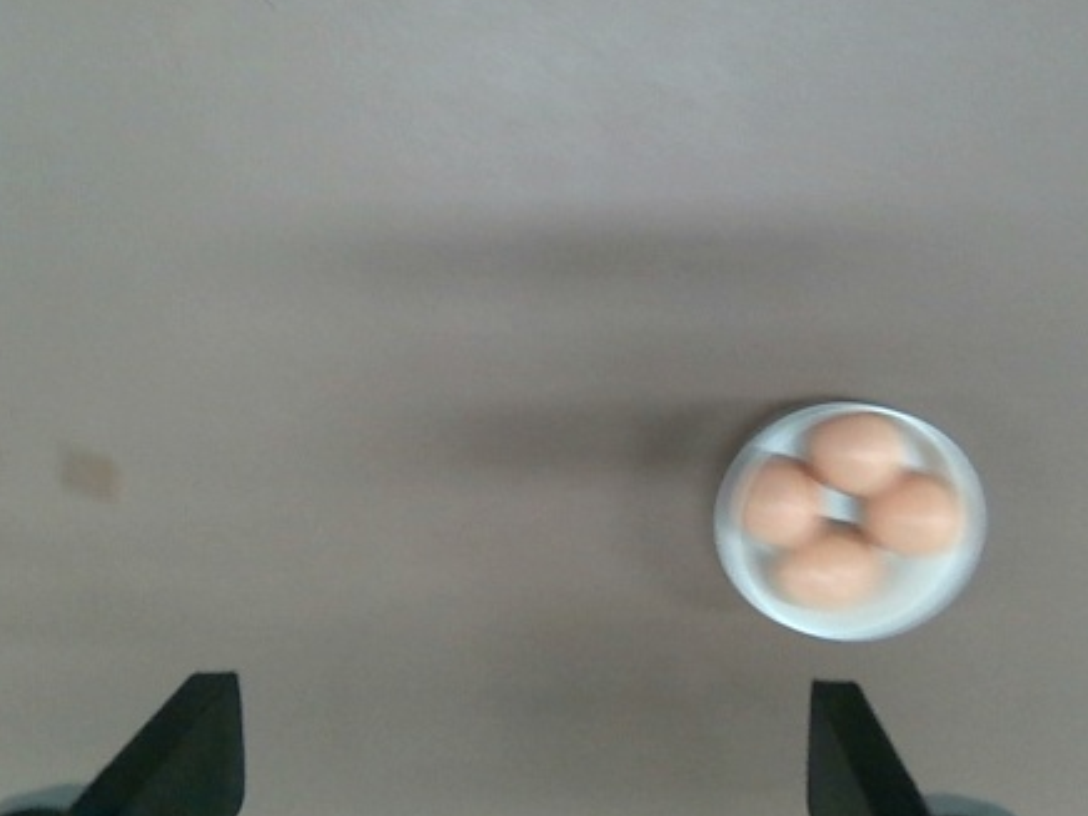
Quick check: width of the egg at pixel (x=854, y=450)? 5 cm
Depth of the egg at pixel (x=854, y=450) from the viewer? 45 cm
